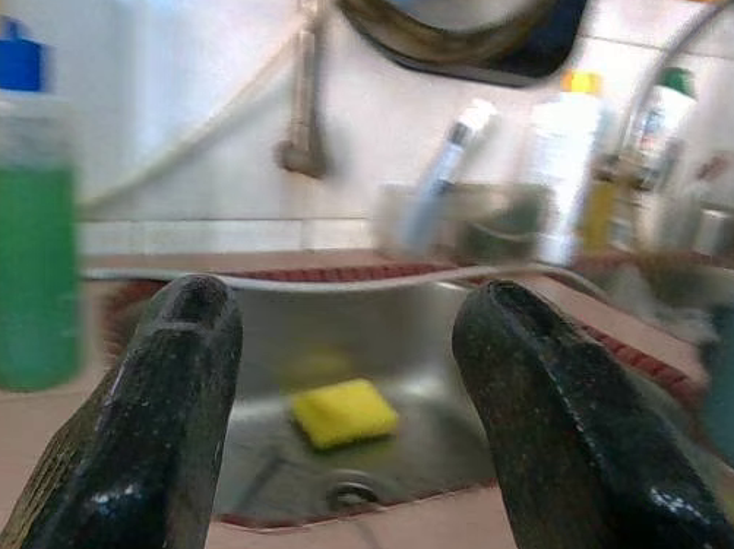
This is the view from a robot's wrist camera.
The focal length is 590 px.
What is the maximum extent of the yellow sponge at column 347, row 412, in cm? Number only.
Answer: 9.8
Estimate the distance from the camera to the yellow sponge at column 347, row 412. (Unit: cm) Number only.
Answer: 61.1
